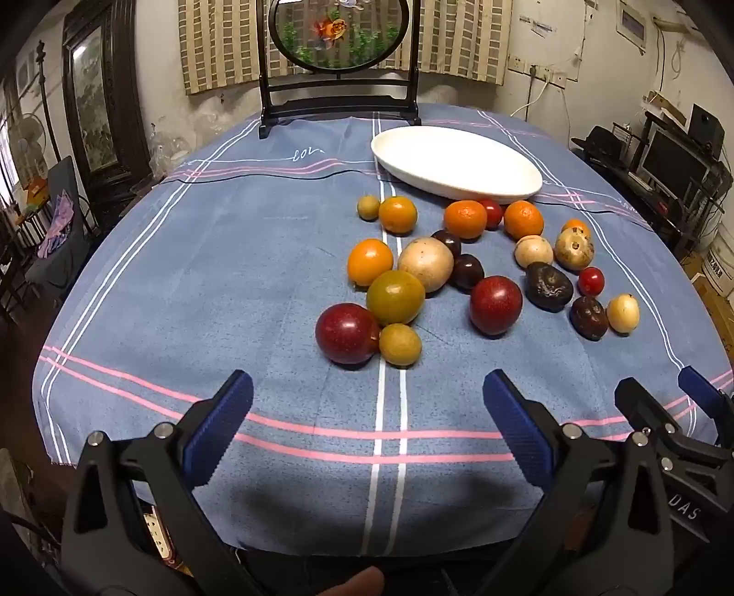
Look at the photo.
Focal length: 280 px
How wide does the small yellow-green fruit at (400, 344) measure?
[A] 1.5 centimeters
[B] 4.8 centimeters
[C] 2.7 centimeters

[C] 2.7 centimeters

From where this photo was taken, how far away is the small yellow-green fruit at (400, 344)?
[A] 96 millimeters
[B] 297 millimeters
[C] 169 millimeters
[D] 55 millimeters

[C] 169 millimeters

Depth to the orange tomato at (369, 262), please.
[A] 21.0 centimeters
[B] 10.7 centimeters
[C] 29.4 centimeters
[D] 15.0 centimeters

[A] 21.0 centimeters

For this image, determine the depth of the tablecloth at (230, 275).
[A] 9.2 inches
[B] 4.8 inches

[A] 9.2 inches

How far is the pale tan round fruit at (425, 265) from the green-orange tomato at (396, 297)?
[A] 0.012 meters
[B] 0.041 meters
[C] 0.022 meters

[B] 0.041 meters

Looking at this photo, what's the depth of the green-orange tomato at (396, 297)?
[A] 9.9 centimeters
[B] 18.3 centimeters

[B] 18.3 centimeters

